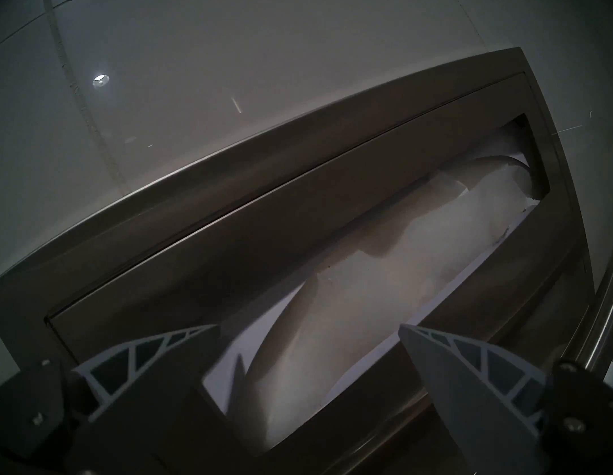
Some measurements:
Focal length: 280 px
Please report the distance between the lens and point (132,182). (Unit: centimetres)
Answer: Roughly 11.4 centimetres.
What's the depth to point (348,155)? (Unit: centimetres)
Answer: 14.8 centimetres or so.
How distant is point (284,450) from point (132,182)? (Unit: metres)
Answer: I'd say 0.149 metres.
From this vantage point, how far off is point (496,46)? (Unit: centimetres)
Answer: Somewhere near 22.1 centimetres.
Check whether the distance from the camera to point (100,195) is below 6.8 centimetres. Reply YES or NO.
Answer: NO
